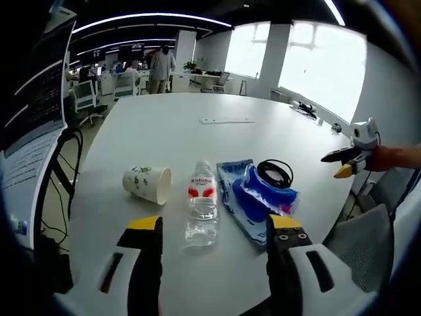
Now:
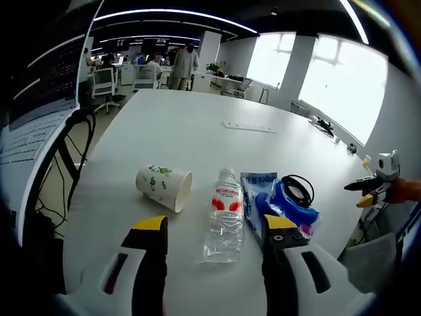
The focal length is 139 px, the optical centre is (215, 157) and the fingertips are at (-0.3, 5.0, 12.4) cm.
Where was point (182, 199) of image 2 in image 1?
[164, 192]
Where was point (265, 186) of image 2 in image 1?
[241, 173]
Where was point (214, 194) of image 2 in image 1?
[190, 184]
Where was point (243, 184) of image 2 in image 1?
[219, 173]
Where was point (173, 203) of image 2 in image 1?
[155, 196]
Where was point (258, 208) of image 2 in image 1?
[235, 194]
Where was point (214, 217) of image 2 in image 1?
[192, 205]
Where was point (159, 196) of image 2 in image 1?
[142, 192]
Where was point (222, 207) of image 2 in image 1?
[196, 194]
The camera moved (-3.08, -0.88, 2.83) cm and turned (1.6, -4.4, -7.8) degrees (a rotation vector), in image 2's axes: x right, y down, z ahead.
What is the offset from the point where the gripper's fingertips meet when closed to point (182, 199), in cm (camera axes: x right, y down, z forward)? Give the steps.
In image 1: (164, 192)
Lens distortion: too large to triangulate
Estimated depth ≈ 22.6 cm
Right of the camera ≈ -5.6 cm
Down from the camera ≈ 7.2 cm
From the fingertips = (right, down, depth) - fingertips = (-5.6, 7.2, 22.6) - (-0.3, 5.0, 12.4) = (-5.3, 2.2, 10.2) cm
Between the fingers? no
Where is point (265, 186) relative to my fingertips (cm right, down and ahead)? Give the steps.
In image 1: (241, 173)
Lens distortion: too large to triangulate
Estimated depth ≈ 30.3 cm
Right of the camera ≈ 11.7 cm
Down from the camera ≈ 6.8 cm
From the fingertips = (right, down, depth) - fingertips = (11.7, 6.8, 30.3) - (-0.3, 5.0, 12.4) = (12.0, 1.8, 17.9) cm
Between the fingers? no
